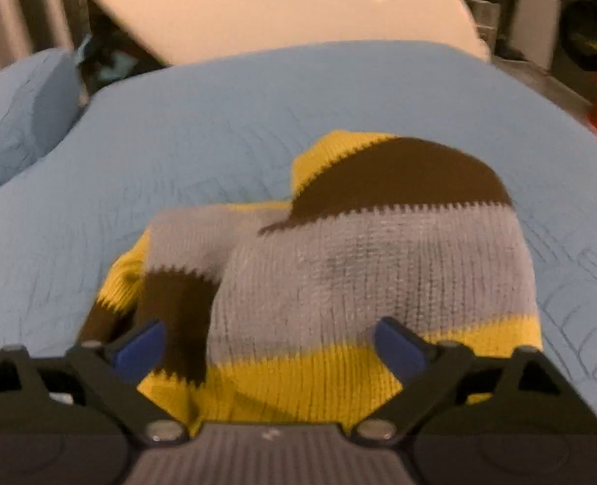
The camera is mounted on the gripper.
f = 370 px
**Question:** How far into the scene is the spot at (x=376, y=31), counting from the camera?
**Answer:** 75.5 centimeters

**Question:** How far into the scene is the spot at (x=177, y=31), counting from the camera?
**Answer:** 67.5 centimeters

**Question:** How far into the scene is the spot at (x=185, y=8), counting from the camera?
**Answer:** 63.9 centimeters

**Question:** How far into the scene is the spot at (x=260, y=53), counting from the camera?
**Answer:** 66.2 centimeters

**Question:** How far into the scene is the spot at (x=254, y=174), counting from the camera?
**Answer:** 35.7 centimeters

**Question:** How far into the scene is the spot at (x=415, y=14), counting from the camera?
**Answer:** 73.6 centimeters

